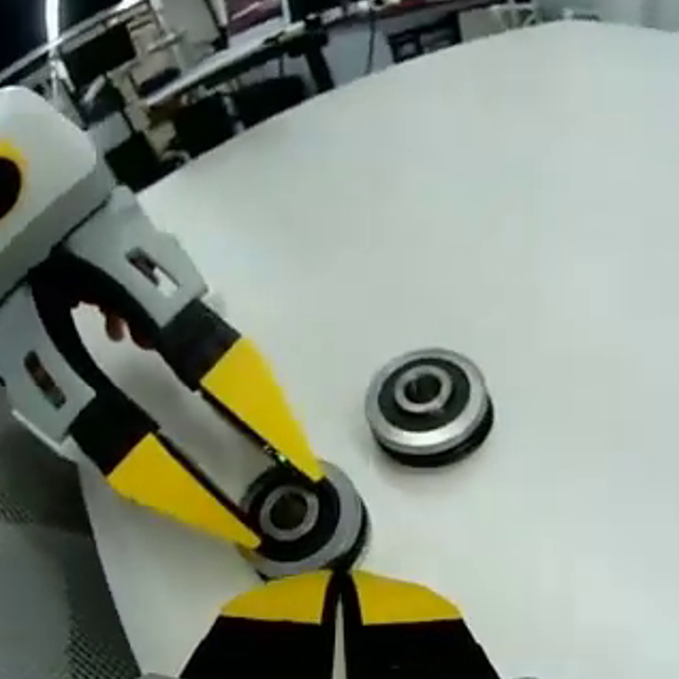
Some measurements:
Q: Estimate the distance from the camera to the small metal wheel at (428, 404). (Unit: centimeters) Roughly is fine.
A: 14
Q: Hey, how wide's the small metal wheel at (428, 404)? (Unit: centimeters) Roughly is fine.
A: 4
